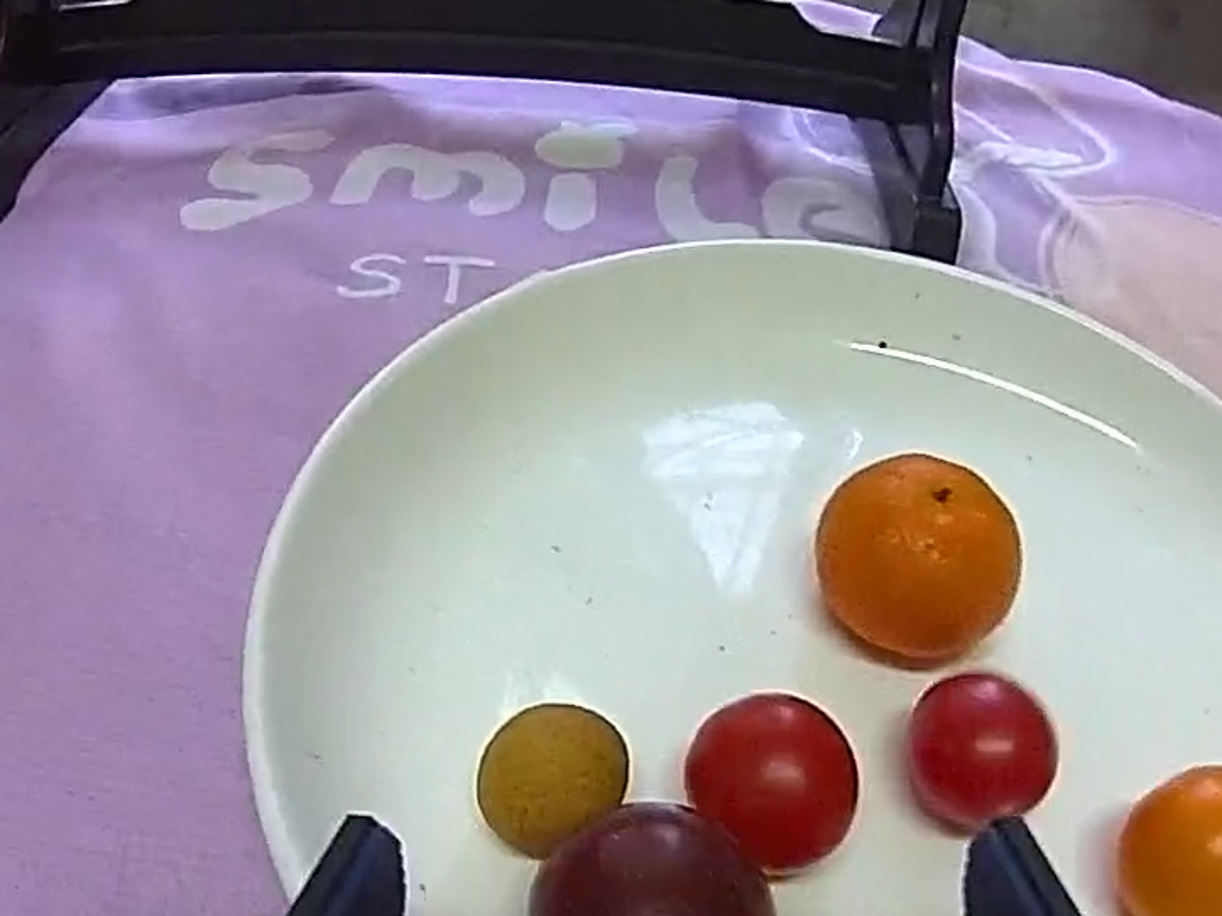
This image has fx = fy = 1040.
**Question:** If a divider were set up midway between the orange round tomato at (1207, 849) and the yellow-green fruit at (550, 764), which compartment would the yellow-green fruit at (550, 764) end up in, from the camera's view: right or left?
**Answer:** left

**Question:** Which direction, left or right in the image, do you nudge the orange fruit at (916, 536) to move it farther from the yellow-green fruit at (550, 764)?
**Answer:** right

**Question:** A gripper sweeps horizontally across the image from the right edge to the left edge. Which does it pass first, the orange fruit at (916, 536) or the orange round tomato at (1207, 849)?
**Answer:** the orange round tomato

